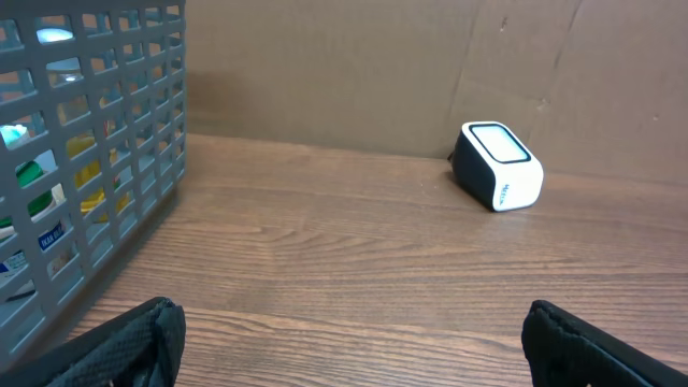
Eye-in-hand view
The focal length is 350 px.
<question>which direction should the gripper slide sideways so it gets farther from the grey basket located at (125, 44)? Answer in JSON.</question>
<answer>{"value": "right"}</answer>
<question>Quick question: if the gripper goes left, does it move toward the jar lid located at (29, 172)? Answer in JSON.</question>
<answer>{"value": true}</answer>
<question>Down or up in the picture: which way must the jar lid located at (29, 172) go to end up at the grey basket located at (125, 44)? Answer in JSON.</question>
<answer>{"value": "up"}</answer>
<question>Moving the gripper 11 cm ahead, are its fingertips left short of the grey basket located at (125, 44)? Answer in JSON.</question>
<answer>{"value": true}</answer>
